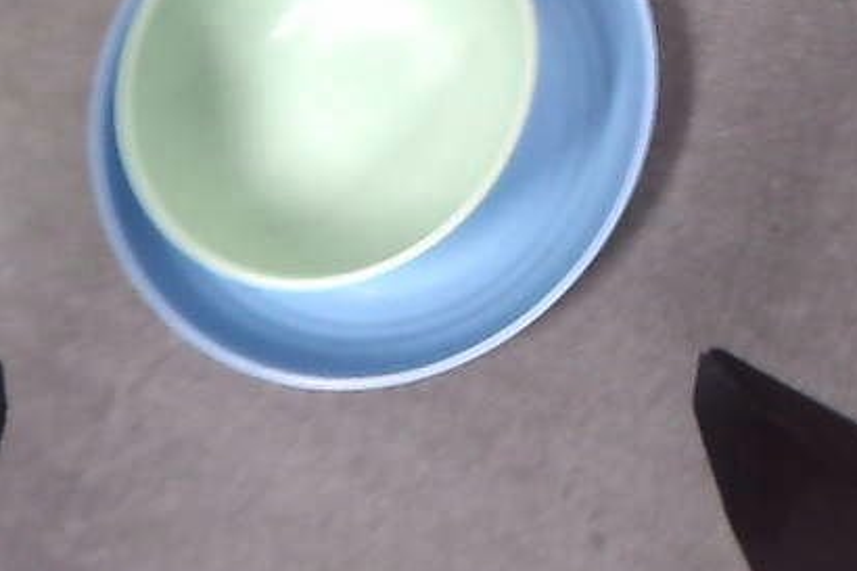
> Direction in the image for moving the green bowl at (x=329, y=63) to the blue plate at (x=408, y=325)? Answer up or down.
Down.
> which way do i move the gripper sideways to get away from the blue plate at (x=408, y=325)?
Left.
